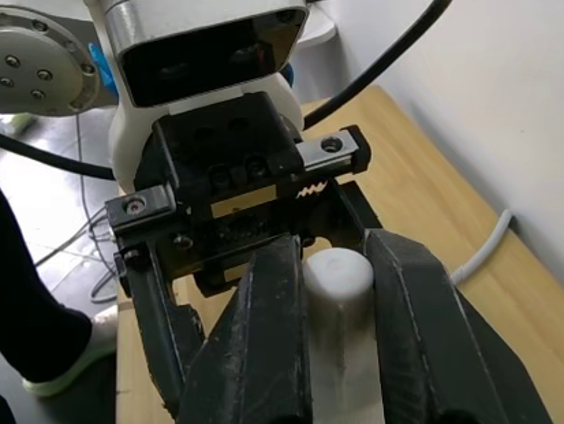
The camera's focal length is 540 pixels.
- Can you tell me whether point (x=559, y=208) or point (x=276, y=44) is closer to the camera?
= point (x=276, y=44)
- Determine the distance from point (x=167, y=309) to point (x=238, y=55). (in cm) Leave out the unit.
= 6.4
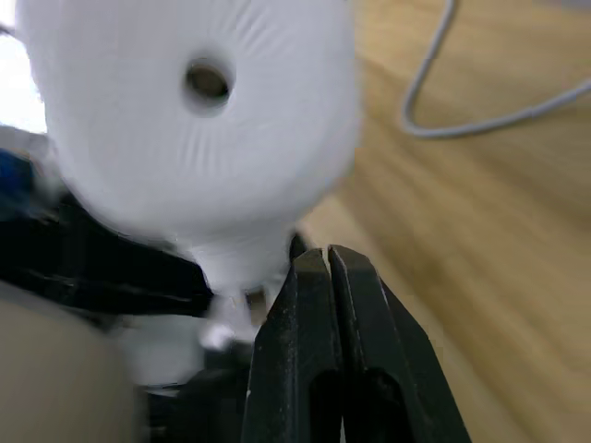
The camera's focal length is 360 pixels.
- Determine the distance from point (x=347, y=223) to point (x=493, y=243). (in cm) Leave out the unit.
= 13.9
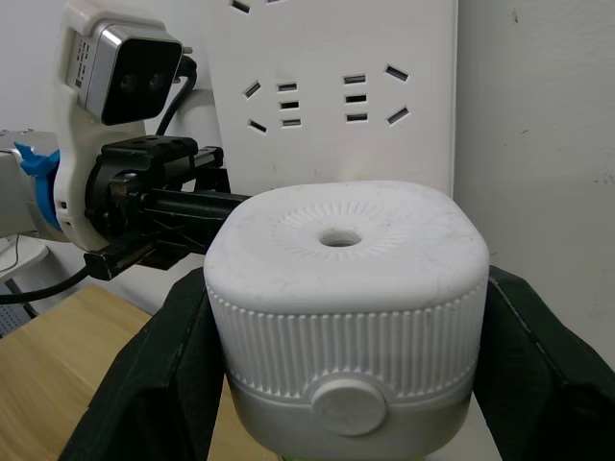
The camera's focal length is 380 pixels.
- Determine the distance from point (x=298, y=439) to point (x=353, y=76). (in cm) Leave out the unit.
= 10.0
